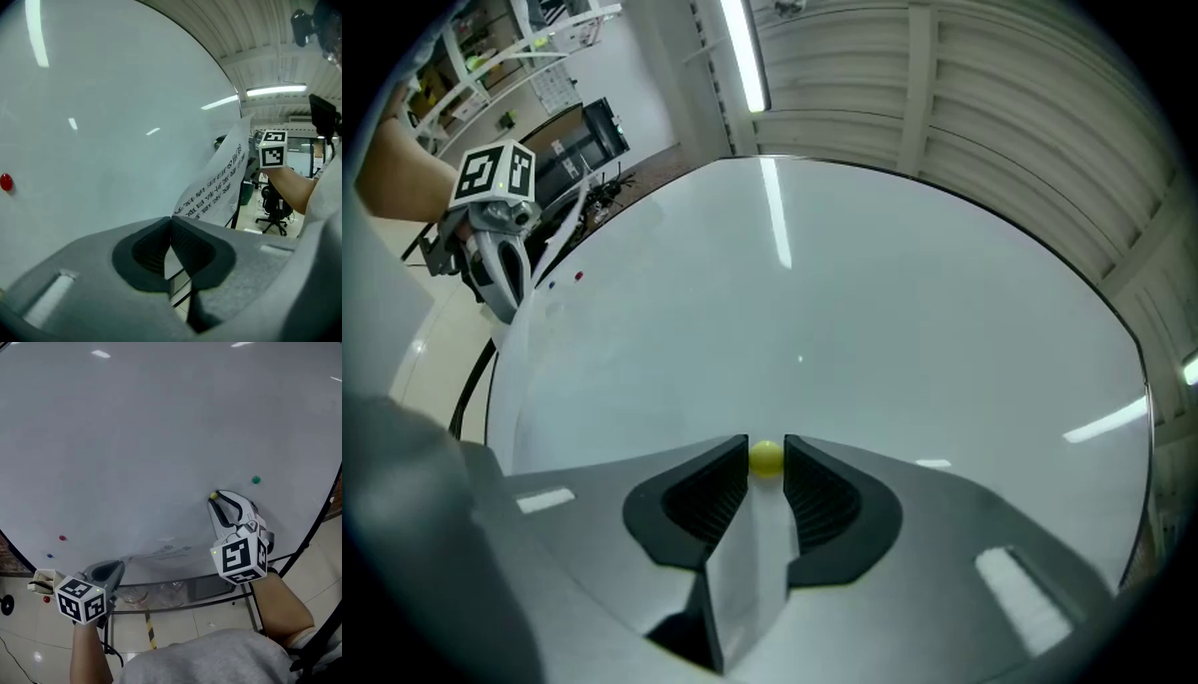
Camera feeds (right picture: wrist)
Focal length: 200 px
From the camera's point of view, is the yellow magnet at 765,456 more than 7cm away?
yes
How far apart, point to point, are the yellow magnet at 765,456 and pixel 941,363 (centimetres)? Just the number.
12.5
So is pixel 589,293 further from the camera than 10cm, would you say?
yes
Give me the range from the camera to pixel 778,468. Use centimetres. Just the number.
10.4
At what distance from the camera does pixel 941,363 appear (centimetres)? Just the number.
10.8
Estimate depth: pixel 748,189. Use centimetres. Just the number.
31.2
